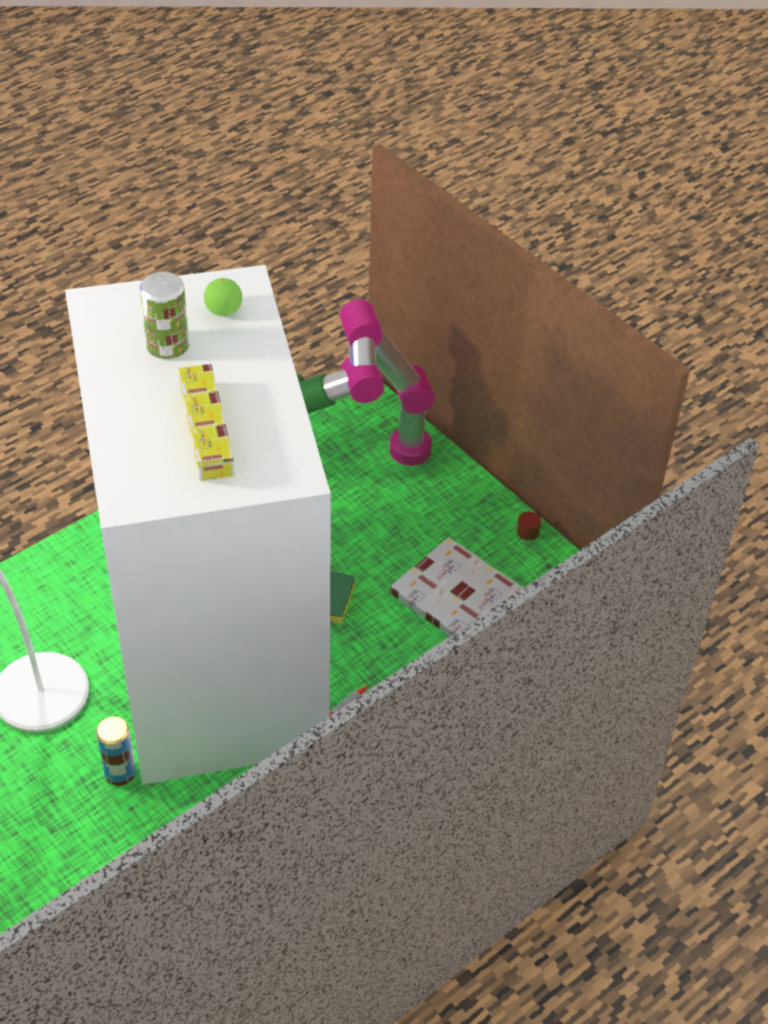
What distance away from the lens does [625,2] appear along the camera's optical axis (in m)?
5.50

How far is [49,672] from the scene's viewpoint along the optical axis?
272.4 cm

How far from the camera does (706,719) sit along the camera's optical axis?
11.404ft

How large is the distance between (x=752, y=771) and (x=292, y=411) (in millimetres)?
1623

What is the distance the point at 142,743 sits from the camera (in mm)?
2509

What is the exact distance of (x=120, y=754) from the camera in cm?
252.4

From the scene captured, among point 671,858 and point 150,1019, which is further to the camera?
point 671,858

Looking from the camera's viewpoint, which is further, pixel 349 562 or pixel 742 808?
pixel 742 808

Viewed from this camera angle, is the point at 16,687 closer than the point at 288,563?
No

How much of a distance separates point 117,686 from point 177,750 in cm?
24.0

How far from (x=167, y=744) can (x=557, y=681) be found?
2.109 ft

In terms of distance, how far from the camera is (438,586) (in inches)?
113.28

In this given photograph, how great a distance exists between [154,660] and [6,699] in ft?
1.50

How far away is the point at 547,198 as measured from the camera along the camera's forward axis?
15.596 ft

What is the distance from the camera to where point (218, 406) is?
2.22 m

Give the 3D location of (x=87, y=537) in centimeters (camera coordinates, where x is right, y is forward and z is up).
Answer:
(-56.7, 295.9, -4.9)

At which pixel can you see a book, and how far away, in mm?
[452,587], 2877 mm

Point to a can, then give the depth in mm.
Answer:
(164, 315), 2274 mm

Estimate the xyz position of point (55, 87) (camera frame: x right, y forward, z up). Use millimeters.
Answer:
(-1078, 5079, 1394)
